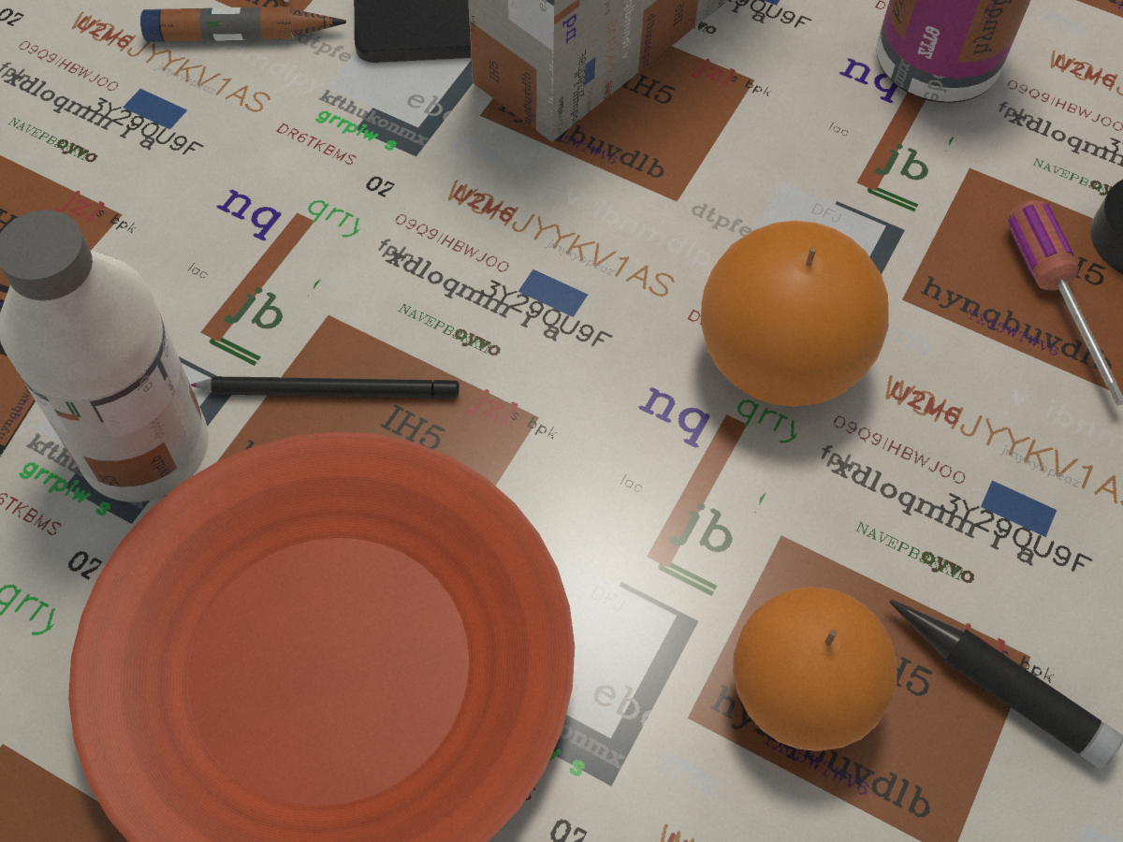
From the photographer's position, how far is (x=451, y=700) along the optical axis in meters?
0.552

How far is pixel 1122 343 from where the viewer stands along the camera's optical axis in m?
0.645

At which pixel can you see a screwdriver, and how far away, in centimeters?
[1055, 269], 64.3 centimeters

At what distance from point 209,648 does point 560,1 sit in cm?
32.2

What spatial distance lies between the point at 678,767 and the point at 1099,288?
0.315 m

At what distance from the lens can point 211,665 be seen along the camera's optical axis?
557 millimetres

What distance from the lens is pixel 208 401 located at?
0.621 metres

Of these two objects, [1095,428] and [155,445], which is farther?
[1095,428]

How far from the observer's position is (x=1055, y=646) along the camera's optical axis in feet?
1.876

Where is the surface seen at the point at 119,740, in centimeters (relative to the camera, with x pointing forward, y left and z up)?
(53.0, 17.1, -12.3)

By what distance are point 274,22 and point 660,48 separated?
202 mm

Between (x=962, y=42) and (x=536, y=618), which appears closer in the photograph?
(x=536, y=618)

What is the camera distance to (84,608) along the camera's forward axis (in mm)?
551

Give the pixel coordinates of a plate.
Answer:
[323,652]

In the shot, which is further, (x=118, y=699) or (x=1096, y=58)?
(x=1096, y=58)

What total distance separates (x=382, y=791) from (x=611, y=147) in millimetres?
341

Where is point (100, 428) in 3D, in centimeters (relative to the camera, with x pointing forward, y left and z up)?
(53.9, 18.1, -0.3)

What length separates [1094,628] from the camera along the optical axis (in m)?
0.576

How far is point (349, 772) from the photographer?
537 mm
